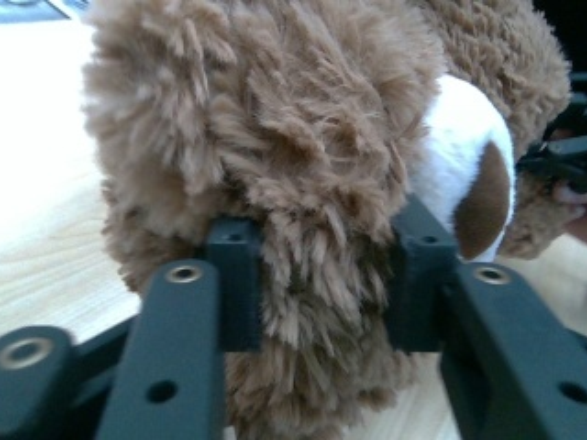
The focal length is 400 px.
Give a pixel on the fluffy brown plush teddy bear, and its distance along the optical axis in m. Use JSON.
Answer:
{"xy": [287, 138], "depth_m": 0.085}

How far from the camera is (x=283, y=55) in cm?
8.6

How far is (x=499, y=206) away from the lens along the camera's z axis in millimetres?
119

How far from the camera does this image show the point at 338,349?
8.9 cm

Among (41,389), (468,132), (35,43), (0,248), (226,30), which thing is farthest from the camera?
(35,43)

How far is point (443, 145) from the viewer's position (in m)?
0.105

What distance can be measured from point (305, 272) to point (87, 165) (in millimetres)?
261

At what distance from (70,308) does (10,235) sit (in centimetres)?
6.4

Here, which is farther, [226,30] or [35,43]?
[35,43]

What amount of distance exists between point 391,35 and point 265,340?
0.249 ft

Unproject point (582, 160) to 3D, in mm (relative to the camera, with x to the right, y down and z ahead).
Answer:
(158, -33, 217)

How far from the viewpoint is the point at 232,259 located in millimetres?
79

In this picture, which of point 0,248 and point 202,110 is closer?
point 202,110

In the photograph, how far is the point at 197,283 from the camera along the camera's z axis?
0.234 feet

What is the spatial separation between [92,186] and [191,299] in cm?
24.7

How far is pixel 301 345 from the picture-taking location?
0.087 m

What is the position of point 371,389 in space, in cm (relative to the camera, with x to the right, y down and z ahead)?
(1.8, 4.0, 9.4)

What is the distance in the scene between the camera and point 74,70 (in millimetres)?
371
